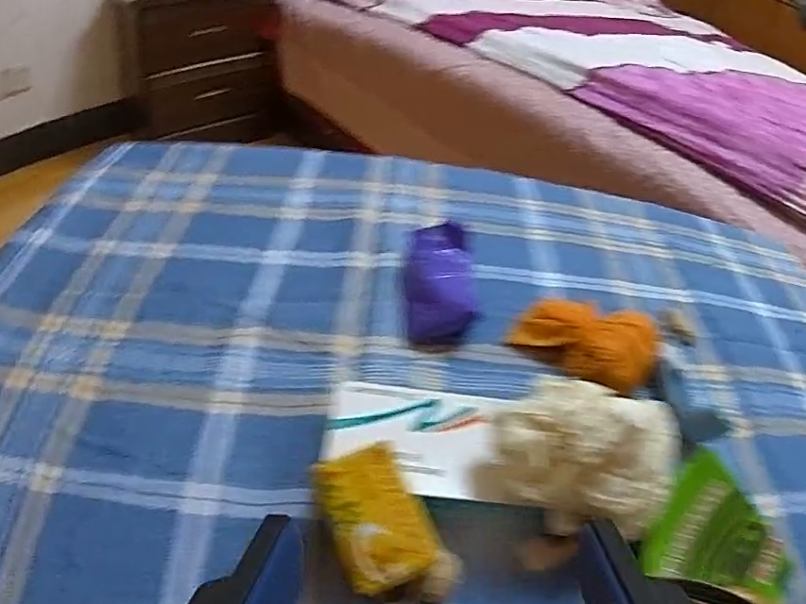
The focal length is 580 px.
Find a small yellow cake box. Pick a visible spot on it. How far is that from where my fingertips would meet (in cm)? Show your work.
Where the fingertips would meet: pixel (445, 529), depth ≈ 13.1 cm
Small yellow cake box: pixel (387, 544), depth ≈ 16.5 cm
Forward = object depth - fingertip depth = 16.5 - 13.1 = 3.4 cm
Right of the fingertips ≈ -1.7 cm
Down from the fingertips ≈ 1.4 cm
Straight-line distance = √(forward² + right² + down²) = √(3.4² + (-1.7)² + 1.4²) = 4.1 cm
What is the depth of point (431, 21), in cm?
114.1
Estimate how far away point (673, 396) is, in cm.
25.6
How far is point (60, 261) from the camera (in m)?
0.269
